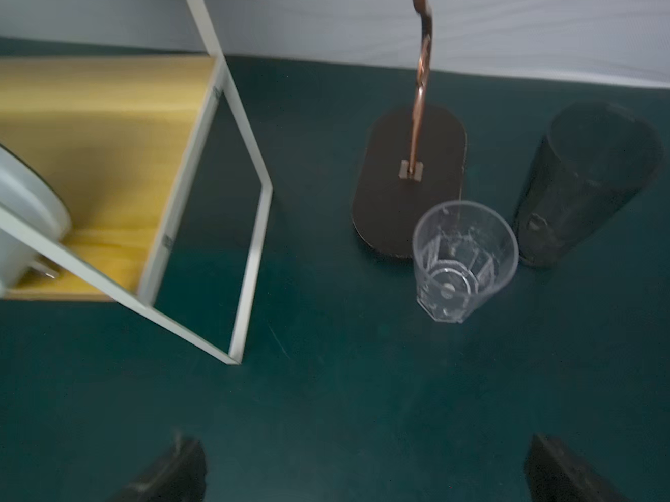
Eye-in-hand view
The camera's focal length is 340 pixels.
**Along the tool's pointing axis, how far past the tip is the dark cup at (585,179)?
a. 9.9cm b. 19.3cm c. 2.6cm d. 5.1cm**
b. 19.3cm

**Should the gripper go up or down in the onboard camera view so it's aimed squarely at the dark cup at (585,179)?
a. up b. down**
a. up

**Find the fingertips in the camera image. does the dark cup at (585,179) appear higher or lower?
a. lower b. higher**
b. higher

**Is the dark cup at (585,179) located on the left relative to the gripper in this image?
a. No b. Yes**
a. No

